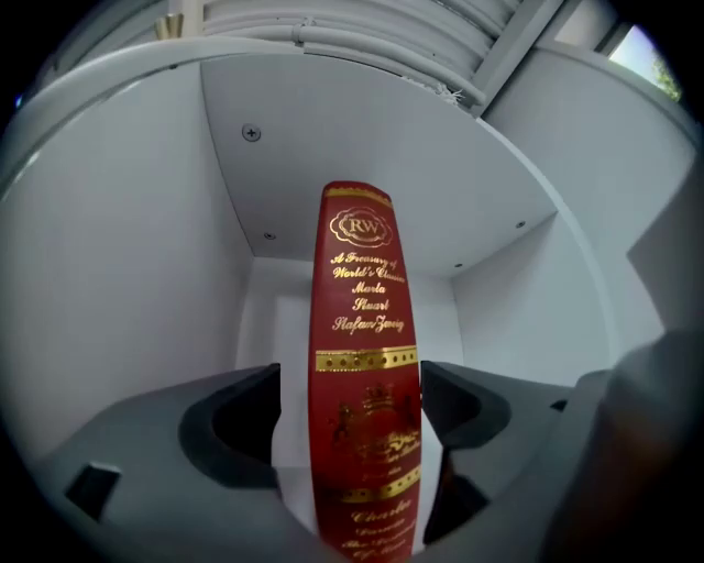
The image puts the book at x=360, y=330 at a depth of 71 millimeters.
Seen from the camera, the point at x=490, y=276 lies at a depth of 239 millimeters.
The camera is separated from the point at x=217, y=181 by 101 millimeters.
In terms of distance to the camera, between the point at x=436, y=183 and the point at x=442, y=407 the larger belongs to the point at x=436, y=183.
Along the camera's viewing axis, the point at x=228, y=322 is 158 millimeters out.
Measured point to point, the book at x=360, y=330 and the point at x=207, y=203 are 143 millimeters apart.
